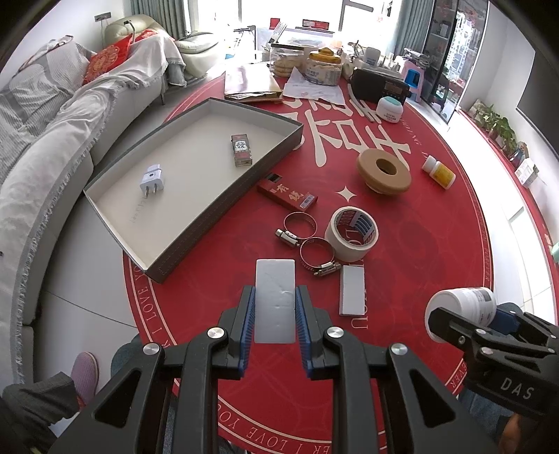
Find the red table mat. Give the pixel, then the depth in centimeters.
(x=412, y=244), 23.0 cm
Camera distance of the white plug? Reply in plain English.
From the lens, the white plug is about 23.8 cm away.
